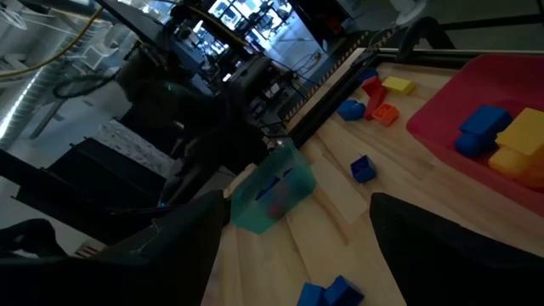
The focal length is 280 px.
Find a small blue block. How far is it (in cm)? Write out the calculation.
Location: (363, 168)
Opposite edges: (354, 176), (373, 163)
Size in the image = sqrt((373 - 354)^2 + (176 - 163)^2) = 23 px
Physical size: about 3.5 cm
Distance from the camera = focal length * physical size / size in the image = 280 * 3.5 / 23 = 42.6 cm
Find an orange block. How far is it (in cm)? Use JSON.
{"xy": [386, 113], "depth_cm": 47.2}
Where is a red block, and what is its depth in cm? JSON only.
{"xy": [378, 93], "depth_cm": 54.3}
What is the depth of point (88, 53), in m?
4.311
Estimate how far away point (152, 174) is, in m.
4.130
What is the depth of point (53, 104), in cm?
431.1
